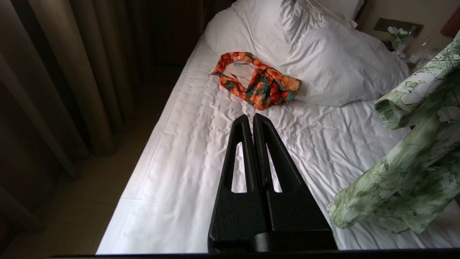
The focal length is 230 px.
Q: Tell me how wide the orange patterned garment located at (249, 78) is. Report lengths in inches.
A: The physical width of the orange patterned garment located at (249, 78) comes out to 7.9 inches.
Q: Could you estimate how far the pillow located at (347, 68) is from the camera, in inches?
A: From where the picture was taken, the pillow located at (347, 68) is about 42.6 inches away.
